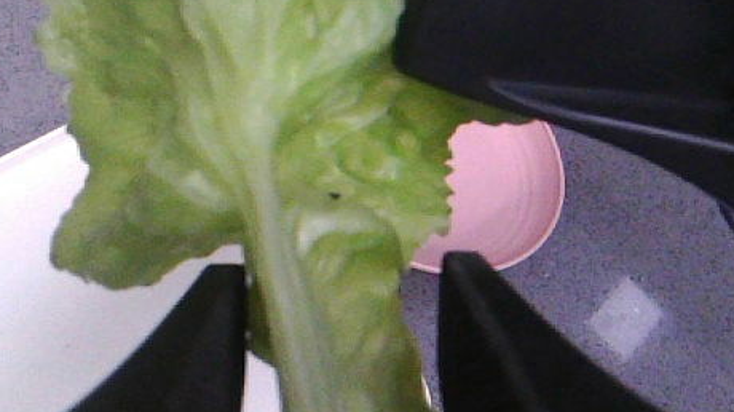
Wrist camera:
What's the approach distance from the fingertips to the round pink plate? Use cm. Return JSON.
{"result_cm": 38.9}

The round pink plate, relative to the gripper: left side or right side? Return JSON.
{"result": "right"}

